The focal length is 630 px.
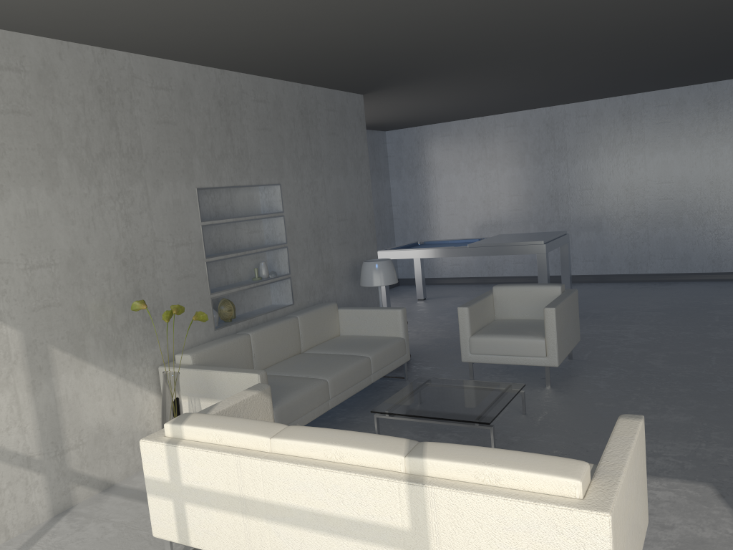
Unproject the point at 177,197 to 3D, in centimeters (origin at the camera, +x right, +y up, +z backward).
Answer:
(-123, 51, -413)

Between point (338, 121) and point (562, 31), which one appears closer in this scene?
point (562, 31)

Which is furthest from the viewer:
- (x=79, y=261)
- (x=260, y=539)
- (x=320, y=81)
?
(x=320, y=81)

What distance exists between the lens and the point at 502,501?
1.89 meters

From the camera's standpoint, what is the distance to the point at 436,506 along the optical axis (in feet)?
6.57

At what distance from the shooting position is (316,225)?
551 centimetres

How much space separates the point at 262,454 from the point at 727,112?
777 centimetres

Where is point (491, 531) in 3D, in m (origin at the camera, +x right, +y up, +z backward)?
(0.38, -0.77, -1.92)

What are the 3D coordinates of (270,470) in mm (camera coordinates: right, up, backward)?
(-350, -714, -2325)

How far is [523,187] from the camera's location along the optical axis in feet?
30.2

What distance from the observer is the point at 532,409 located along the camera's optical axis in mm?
4243

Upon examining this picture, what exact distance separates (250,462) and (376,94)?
4731mm

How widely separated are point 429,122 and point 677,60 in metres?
4.03

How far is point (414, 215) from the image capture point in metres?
10.1

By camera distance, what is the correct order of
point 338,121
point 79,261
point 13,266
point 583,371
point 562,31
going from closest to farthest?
point 13,266
point 79,261
point 562,31
point 583,371
point 338,121

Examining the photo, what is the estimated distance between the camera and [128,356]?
378 centimetres

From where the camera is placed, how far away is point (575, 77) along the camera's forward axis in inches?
254

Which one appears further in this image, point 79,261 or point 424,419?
point 424,419

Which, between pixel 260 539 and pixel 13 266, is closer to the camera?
pixel 260 539

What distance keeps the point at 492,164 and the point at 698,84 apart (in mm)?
2812

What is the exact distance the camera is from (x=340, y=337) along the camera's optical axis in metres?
5.23

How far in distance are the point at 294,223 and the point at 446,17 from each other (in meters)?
2.15

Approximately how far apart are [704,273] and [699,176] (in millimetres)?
1247
